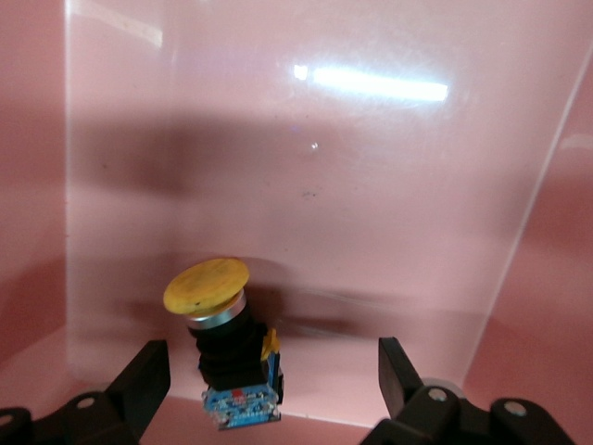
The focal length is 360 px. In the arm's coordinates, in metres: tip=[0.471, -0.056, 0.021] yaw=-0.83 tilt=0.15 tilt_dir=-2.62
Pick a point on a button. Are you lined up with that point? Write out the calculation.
Button: pixel (227, 348)
Spot straight below the gripper: (277, 340)
Error right in the image ≈ -0.022 m
Error up in the image ≈ 0.006 m (measured parallel to the ground, though from here the point appears below the landing spot)
Image right, in the arm's axes = (cos(yaw), sin(yaw)) = (cos(-0.83), sin(-0.83)) = (0.675, -0.738)
Image up, in the arm's axes = (-sin(yaw), cos(yaw)) = (0.738, 0.675)
Move = error right × image right + error up × image up = -0.022 × (0.675, -0.738) + 0.006 × (0.738, 0.675) = (-0.010, 0.020) m
New position = tip + move = (0.471, -0.056) + (-0.010, 0.020) = (0.461, -0.036) m
Distance to move = √((-0.010)² + 0.020²) = 0.022 m
Lined up (within 0.02 m)? 0.022 ≥ 0.02, so no
